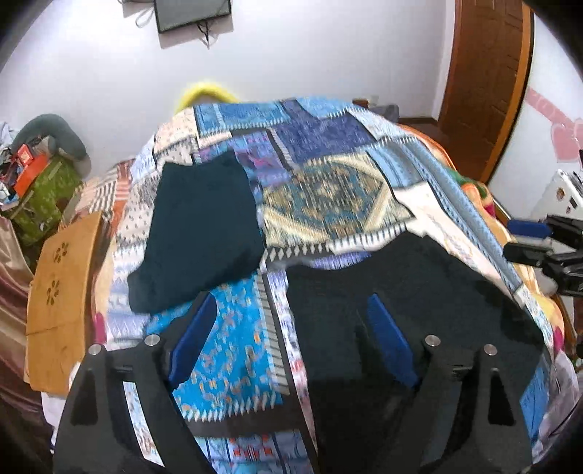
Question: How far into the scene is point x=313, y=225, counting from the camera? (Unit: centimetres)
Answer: 31.4 centimetres

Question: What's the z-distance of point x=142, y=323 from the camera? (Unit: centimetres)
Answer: 26.3 centimetres

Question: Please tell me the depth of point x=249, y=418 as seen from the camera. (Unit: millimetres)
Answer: 155 millimetres

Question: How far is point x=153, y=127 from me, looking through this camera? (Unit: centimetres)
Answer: 107.0 centimetres

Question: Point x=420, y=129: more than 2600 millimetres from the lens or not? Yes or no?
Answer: no

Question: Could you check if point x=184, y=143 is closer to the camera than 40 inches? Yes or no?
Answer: yes

